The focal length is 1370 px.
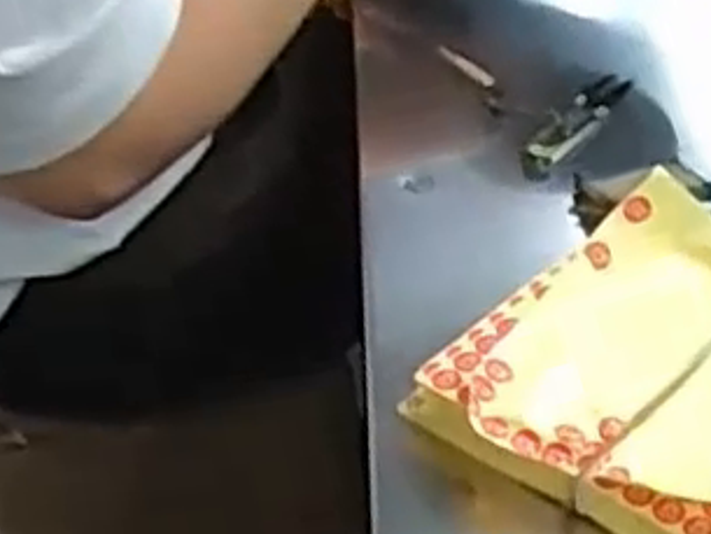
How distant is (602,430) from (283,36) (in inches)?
12.55

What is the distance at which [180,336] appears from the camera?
944 millimetres

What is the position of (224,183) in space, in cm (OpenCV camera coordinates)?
(-7.5, -5.0, 85.3)

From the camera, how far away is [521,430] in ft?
1.783

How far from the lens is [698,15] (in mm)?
1454

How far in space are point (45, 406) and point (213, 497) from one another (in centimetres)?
17.2

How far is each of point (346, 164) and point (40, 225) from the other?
0.619 feet

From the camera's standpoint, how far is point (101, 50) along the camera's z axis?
0.659 meters

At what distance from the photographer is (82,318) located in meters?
0.927

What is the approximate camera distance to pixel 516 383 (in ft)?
1.833

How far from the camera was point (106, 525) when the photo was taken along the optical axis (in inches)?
43.11

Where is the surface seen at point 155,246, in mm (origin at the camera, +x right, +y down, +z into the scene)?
(-119, -12, 885)

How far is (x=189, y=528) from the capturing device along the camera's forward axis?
3.619 feet

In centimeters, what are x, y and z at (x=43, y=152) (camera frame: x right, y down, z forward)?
(-14.0, -5.2, 67.5)

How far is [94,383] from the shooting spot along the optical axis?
95.6cm
